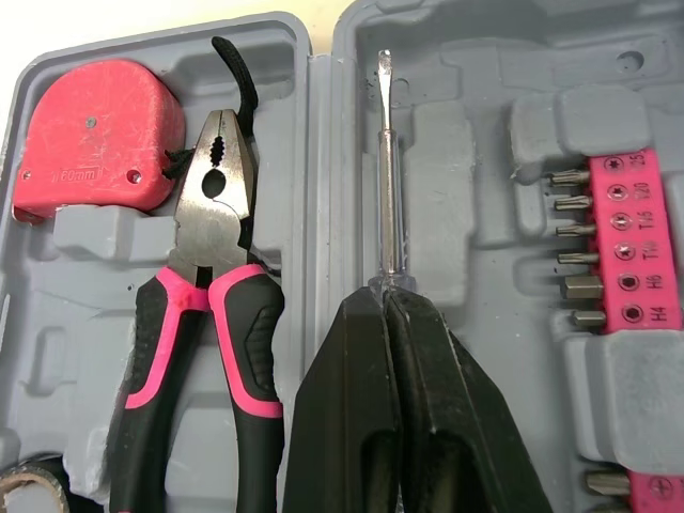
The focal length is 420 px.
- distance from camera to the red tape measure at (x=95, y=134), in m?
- About 0.147 m.
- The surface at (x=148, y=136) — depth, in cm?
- About 14.2 cm.
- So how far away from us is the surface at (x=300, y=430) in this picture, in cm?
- About 6.0 cm.
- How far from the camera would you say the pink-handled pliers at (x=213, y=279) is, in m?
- About 0.129 m.
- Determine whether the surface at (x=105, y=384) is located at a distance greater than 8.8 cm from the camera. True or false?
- True.
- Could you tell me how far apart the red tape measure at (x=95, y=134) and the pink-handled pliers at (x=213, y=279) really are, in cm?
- About 7.2 cm.
